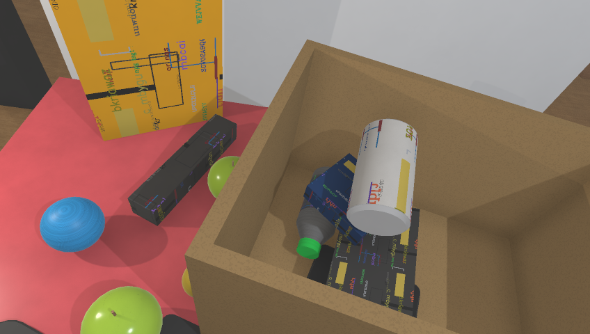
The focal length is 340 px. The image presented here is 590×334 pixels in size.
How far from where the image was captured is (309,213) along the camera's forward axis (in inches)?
17.98

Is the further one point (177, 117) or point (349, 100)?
point (177, 117)

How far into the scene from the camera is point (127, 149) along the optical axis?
54.3cm

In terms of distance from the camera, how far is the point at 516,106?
0.397 metres

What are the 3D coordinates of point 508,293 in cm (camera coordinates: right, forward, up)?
(30.2, 48.6, -17.9)

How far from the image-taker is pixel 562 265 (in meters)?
0.423

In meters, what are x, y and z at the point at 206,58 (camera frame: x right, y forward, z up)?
(-0.132, 0.515, 0.164)

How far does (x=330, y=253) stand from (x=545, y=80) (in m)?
0.536

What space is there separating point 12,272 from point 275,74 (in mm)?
492

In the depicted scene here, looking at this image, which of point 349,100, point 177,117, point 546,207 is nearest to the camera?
point 349,100

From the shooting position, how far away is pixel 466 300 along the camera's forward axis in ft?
1.538

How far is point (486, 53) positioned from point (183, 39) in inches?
20.14

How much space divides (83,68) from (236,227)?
1.068 ft

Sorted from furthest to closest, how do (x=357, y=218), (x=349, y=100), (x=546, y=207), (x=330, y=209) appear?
(x=546, y=207) → (x=349, y=100) → (x=330, y=209) → (x=357, y=218)

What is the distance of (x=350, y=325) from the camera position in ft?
0.748

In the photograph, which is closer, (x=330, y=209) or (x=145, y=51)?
(x=330, y=209)

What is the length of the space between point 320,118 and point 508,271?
0.360 metres

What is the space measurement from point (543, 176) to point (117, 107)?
0.597m

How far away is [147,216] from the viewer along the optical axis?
0.459m

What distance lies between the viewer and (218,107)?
1.967ft

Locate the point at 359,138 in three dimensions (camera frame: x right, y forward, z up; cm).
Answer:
(9.2, 48.8, 4.0)

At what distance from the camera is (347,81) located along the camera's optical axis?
1.400 ft
